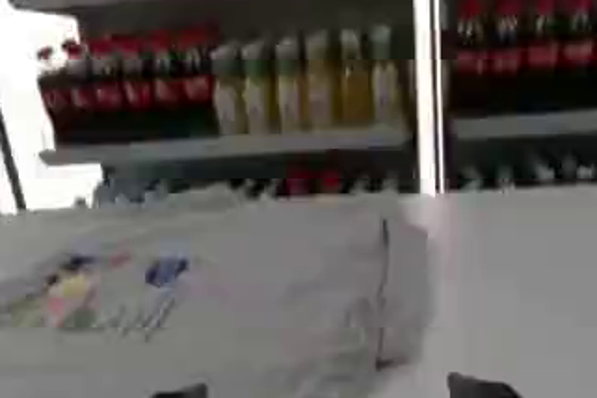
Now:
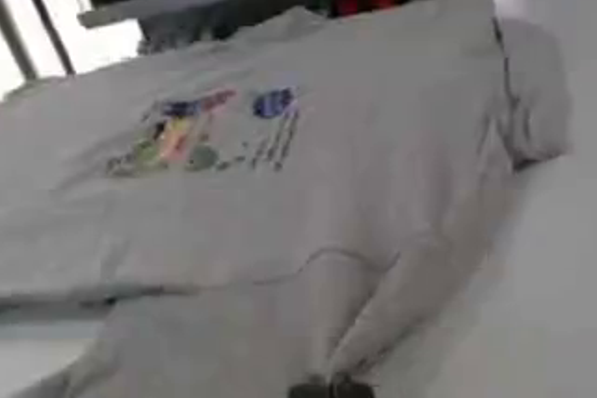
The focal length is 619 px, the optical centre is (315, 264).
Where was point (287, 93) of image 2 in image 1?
[183, 264]
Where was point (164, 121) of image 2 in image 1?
[57, 275]
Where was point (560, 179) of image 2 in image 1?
[411, 391]
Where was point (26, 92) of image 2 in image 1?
out of view
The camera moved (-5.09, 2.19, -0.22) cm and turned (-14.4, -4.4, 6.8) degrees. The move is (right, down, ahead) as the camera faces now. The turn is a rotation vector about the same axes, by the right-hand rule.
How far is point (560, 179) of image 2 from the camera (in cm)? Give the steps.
In image 1: (411, 391)
Lens distortion: small
With the camera's turn undone = (411, 391) rotated by (14.4, 4.4, -6.8) degrees = (464, 220)
Parallax in x = 464 - 560 = -96 px
Pixels from centre = 464 - 315 = 149 px
Depth = (focal length * move right - pixels from centre * move ahead) / parallax = (619 * (-5.09) - 149 * (-0.22)) / (-96) = (-3150.71 - (-32.78)) / (-96) = -3117.93 / (-96) = 32.5 cm
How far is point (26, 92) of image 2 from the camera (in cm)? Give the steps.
In image 1: out of view, so can't triangulate
Depth by eye ≈ 70.1 cm
